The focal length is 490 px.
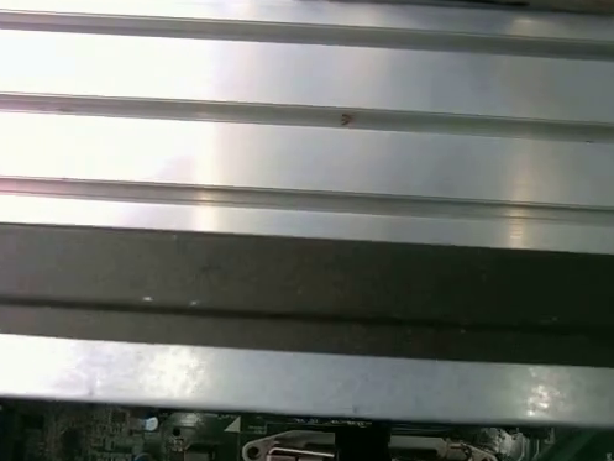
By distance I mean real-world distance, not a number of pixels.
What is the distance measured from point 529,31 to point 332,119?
0.336ft

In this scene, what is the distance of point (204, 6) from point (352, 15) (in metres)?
0.07

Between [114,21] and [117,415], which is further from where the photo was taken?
[114,21]

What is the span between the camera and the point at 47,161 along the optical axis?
238 mm

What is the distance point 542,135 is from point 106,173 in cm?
20.7

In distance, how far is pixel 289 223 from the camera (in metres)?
0.23

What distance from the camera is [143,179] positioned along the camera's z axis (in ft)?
0.77

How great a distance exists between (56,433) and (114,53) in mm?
172

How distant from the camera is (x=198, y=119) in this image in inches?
9.40

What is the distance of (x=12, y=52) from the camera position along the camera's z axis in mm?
244

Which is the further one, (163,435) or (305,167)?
(305,167)

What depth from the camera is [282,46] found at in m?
0.24

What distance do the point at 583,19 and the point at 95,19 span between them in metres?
0.23

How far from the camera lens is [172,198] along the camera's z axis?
23.6 centimetres

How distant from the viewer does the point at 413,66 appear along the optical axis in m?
0.23

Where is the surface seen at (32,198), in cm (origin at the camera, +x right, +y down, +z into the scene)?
(-13.0, -1.5, 23.8)

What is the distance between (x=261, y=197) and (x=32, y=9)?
0.465 ft

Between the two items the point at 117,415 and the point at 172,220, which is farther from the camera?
the point at 172,220

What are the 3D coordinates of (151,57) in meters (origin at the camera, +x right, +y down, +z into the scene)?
(-0.074, -0.082, 0.241)

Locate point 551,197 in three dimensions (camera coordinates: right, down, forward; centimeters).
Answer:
(11.5, -1.6, 22.6)

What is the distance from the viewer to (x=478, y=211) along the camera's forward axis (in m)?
0.23
